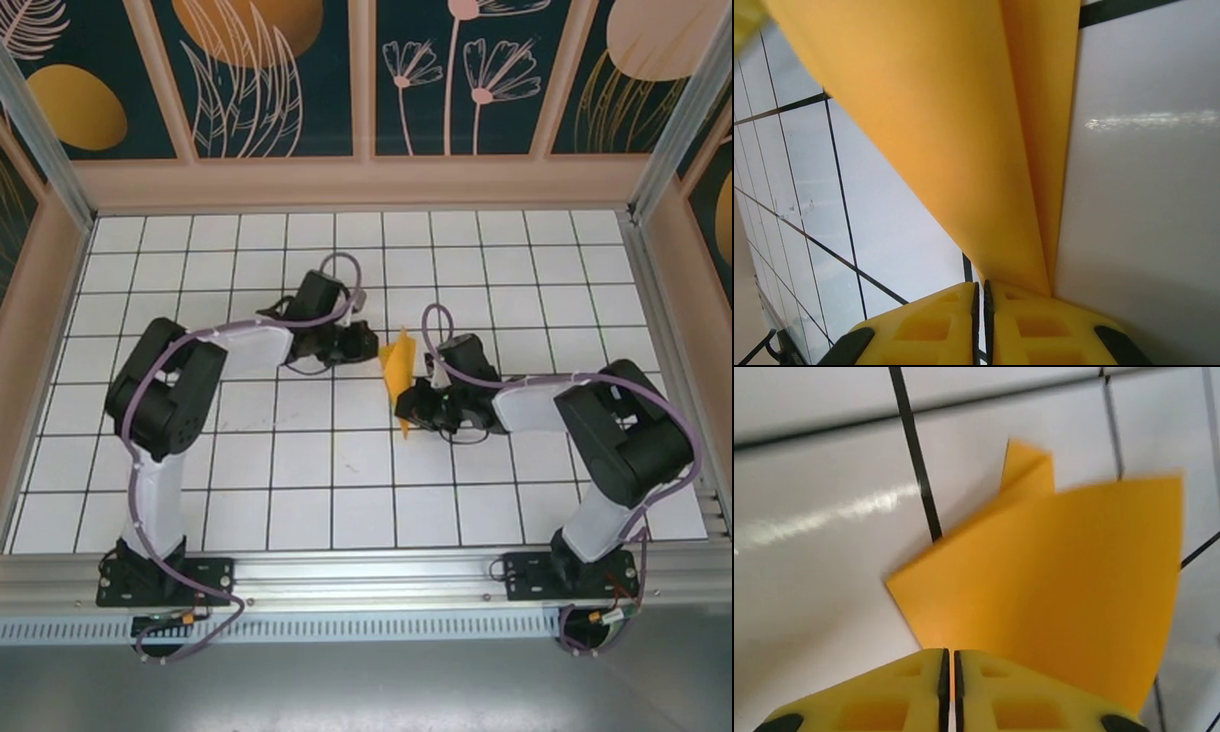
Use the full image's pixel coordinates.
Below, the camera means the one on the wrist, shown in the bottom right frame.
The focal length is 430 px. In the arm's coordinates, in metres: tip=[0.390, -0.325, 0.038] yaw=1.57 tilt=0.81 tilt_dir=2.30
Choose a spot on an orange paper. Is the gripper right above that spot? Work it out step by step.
Orange paper: pixel (1056, 577)
Where the gripper would land: (890, 643)
Gap right in the image ≈ 0.062 m
Gap up in the image ≈ 0.014 m
Image right, in the arm's axes = (cos(yaw), sin(yaw)) = (cos(1.57), sin(1.57)) = (0.001, 1.000)
Image up, in the arm's axes = (-sin(yaw), cos(yaw)) = (-1.000, 0.001)
Move = gap right × image right + gap up × image up = 0.062 × (0.001, 1.000) + 0.014 × (-1.000, 0.001) = (-0.014, 0.062) m
Target = tip + move = (0.390, -0.325) + (-0.014, 0.062) = (0.376, -0.263) m
Length of the move = √((-0.014)² + 0.062²) = 0.064 m
Lined up (within 0.02 m)? 0.064 ≥ 0.02, so no
